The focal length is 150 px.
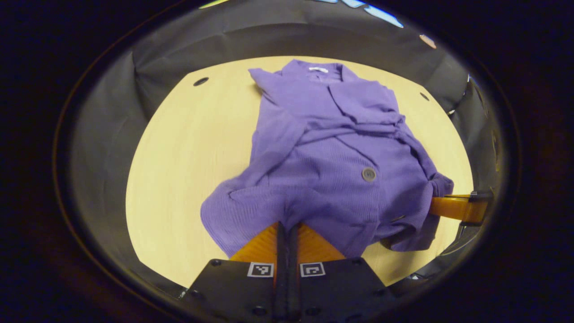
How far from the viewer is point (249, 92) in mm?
287

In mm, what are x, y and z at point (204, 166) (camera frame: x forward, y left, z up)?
(211, 136, -2)

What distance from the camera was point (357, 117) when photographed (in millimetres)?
219

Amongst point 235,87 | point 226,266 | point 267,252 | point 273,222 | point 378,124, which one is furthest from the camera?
point 235,87

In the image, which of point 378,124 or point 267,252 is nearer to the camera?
point 267,252

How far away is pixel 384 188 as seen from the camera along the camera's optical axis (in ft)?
0.584

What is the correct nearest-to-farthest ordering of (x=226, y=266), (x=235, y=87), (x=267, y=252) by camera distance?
(x=226, y=266), (x=267, y=252), (x=235, y=87)

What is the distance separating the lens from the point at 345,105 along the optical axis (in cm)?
23.4

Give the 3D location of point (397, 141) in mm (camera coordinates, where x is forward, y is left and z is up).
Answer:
(217, -217, 53)

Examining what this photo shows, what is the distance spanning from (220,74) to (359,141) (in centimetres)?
47.3

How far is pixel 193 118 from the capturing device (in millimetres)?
264

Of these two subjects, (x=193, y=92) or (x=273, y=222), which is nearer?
(x=273, y=222)

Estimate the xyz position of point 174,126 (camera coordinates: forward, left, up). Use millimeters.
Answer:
(256, 271, 107)

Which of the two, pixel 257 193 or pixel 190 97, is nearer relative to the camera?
pixel 257 193

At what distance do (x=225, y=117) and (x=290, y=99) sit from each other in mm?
134

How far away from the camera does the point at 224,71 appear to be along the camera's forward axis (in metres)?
0.357

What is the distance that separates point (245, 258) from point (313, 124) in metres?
0.218

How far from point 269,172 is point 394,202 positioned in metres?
0.197

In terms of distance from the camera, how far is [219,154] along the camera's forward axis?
8.64 inches

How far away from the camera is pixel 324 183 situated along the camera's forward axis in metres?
0.183

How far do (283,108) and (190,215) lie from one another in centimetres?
25.7

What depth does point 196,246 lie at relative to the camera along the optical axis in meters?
0.155

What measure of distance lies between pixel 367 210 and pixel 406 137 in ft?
0.632
